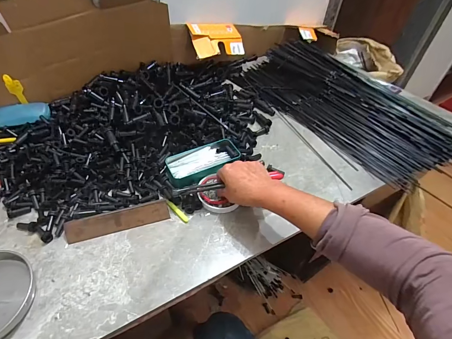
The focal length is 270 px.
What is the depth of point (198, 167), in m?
0.550
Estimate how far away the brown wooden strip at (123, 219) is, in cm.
47.5
